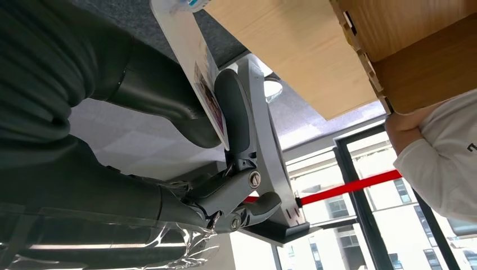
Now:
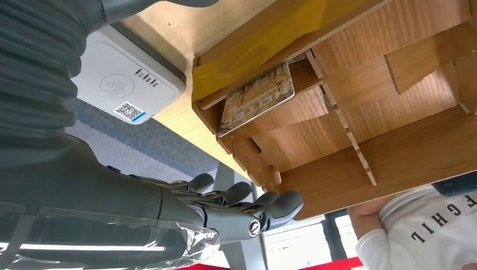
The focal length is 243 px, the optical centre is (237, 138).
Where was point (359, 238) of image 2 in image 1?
[400, 153]
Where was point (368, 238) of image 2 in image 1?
[408, 151]
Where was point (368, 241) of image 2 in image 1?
[409, 154]
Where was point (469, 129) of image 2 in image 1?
out of view
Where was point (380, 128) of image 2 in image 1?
out of view
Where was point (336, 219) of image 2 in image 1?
[350, 145]
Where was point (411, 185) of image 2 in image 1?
out of view
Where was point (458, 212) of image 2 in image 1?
out of view
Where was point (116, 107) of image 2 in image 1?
out of view
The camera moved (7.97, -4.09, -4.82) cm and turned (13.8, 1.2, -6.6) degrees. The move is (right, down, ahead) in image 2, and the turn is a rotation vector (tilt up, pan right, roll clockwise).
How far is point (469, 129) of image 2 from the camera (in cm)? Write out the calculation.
Match in image 1: out of view, so can't triangulate
Estimated depth ≈ 20.5 cm
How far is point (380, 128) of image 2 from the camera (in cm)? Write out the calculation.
Match in image 1: out of view, so can't triangulate
Estimated depth ≈ 24.3 cm
